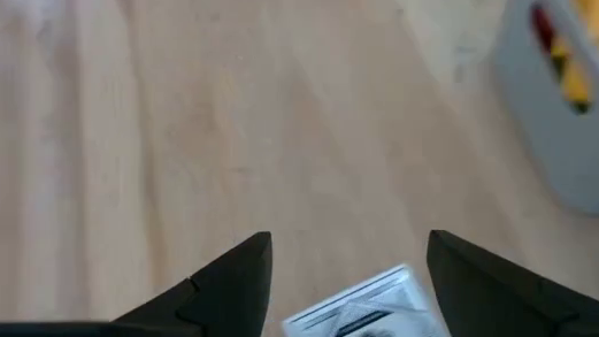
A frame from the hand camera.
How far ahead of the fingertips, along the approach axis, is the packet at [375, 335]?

Close to 1.4 inches.

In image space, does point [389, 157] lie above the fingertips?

Yes.

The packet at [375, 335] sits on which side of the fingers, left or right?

Going by the photo, right.

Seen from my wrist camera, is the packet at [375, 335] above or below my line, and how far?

I'd say 2.7 inches down.

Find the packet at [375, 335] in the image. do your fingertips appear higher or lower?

The fingertips are higher in the image.

